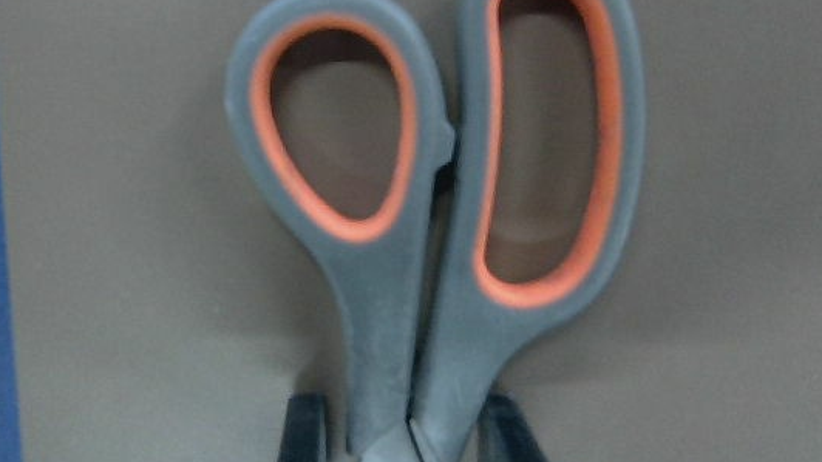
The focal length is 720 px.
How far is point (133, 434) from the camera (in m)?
0.157
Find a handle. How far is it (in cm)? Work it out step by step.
Pixel: (487, 317)
Endpoints: (456, 201), (630, 222)
Span in the image = √((630 - 456)² + (222 - 201)²) = 175 px
Physical span ≈ 3.6 cm
Distance from the camera = focal length × physical span / span in the image = 720 × 3.6 / 175 = 14.8 cm
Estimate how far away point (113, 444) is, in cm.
15.7
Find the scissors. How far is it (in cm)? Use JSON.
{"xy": [411, 414], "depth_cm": 14.9}
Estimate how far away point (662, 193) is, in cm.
14.6
